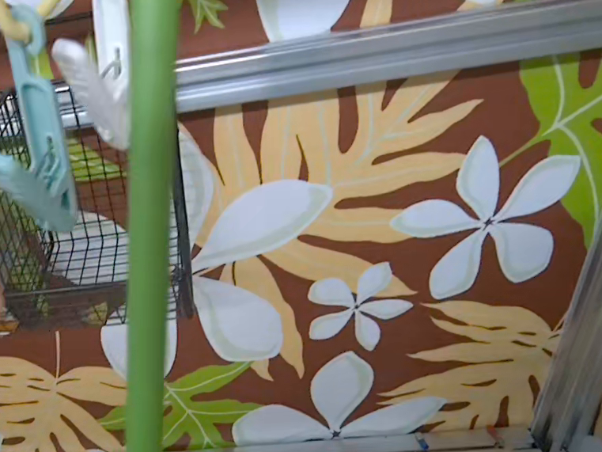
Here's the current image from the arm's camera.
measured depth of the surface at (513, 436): 65 cm
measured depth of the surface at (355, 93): 46 cm
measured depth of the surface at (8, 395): 52 cm
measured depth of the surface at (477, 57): 43 cm
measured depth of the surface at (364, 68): 42 cm
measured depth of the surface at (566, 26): 45 cm
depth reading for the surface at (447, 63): 43 cm
